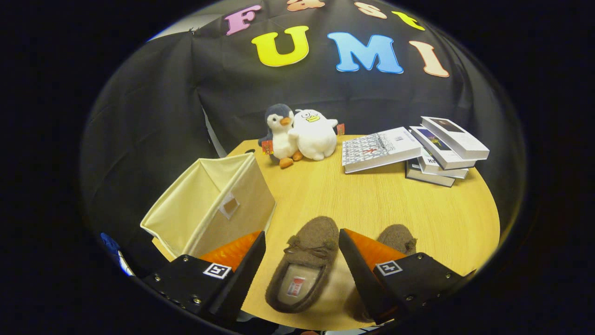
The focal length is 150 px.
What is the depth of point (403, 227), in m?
0.210
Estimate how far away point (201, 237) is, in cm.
15.5
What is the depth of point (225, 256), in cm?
8.8
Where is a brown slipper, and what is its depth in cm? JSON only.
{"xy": [300, 277], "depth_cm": 21.7}
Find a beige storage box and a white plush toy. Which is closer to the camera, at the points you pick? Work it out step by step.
Beige storage box: at (215, 205), depth ≈ 19.3 cm
White plush toy: at (313, 131), depth ≈ 47.9 cm
Compare the depths: 19.3 < 47.9
Answer: beige storage box
